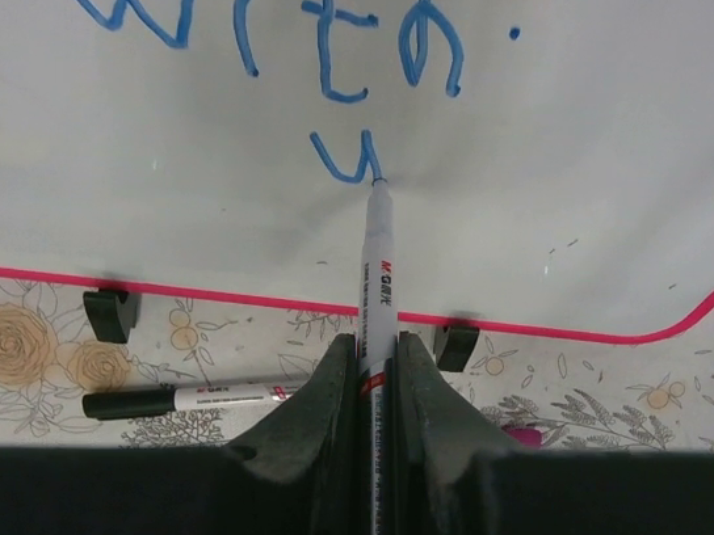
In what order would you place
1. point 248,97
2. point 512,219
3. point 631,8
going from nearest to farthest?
1. point 631,8
2. point 248,97
3. point 512,219

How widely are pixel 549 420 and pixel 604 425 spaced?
30 millimetres

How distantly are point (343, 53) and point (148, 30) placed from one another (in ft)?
0.166

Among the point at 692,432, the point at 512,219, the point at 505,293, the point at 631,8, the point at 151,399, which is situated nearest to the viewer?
the point at 631,8

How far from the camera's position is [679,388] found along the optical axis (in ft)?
0.935

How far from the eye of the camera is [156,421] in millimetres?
277

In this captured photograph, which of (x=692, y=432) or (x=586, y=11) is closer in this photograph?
(x=586, y=11)

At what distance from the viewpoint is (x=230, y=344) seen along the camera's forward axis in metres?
0.273

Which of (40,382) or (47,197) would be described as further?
(40,382)

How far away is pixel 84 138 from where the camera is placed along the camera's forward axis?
181 mm

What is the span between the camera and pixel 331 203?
0.191 m

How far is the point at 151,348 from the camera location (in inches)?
10.72

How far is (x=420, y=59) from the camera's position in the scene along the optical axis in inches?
5.73

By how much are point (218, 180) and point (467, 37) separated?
3.63 inches

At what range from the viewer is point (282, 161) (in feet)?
0.587

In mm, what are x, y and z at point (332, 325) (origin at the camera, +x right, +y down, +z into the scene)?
(-11, 28, 274)

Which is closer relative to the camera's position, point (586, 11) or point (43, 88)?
point (586, 11)

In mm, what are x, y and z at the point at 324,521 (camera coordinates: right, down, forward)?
(-4, 31, 68)

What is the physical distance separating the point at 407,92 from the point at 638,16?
5.8cm

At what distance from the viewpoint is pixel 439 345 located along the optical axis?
0.259 meters

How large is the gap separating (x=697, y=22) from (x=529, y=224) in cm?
7.5

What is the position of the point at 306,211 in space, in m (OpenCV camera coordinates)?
(-0.017, -0.019, 0.195)
